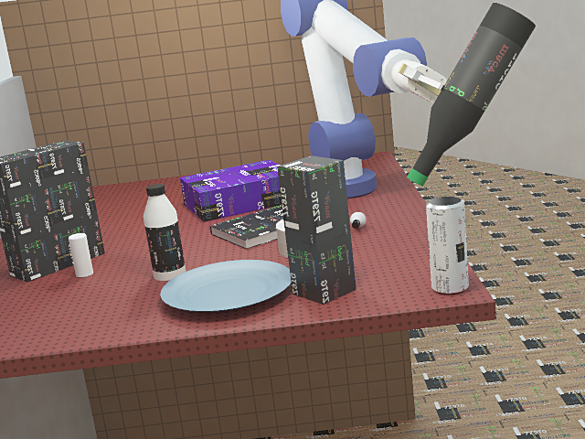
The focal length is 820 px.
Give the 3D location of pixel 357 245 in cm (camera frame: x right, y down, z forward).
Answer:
(11.3, 4.5, 142.7)

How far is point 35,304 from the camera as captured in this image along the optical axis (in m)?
1.334

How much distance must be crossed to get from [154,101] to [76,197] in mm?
597

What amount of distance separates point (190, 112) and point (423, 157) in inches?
34.34

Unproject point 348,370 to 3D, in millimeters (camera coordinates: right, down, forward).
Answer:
(154, 415, 2258)

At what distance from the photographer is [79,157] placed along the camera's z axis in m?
1.480

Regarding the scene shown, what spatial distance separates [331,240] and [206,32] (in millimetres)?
965

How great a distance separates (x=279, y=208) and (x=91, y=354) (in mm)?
594

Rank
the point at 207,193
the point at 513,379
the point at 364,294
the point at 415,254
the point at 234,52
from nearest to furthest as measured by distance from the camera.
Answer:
the point at 364,294 → the point at 415,254 → the point at 207,193 → the point at 234,52 → the point at 513,379

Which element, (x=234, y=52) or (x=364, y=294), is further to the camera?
(x=234, y=52)

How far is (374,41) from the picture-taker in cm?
159.0

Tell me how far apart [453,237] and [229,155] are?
1.016m

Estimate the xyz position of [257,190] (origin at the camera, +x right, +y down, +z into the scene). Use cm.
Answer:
(-7.3, -5.9, 169.7)

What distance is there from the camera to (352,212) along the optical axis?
5.300ft

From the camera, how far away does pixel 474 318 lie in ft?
3.775

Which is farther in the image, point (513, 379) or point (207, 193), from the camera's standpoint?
point (513, 379)

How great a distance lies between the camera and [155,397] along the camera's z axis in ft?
7.419

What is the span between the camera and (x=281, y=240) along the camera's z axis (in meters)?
1.407

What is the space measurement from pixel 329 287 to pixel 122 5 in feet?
3.520

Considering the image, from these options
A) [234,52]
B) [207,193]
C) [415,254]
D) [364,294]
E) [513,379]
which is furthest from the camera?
[513,379]

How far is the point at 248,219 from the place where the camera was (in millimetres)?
1593

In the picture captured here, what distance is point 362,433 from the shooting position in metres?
2.273

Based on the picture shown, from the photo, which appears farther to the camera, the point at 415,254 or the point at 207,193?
the point at 207,193
